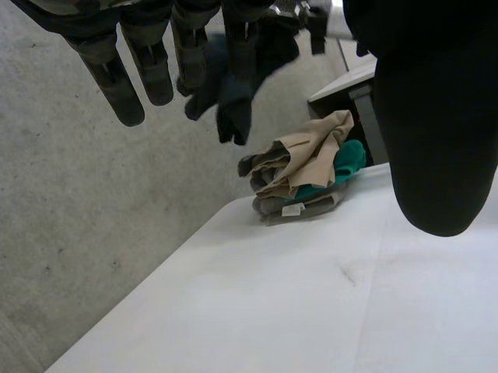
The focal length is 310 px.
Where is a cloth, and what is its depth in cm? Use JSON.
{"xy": [306, 151], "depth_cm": 58.2}
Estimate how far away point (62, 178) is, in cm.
63.2
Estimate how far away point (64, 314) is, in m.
0.588
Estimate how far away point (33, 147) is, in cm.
59.9
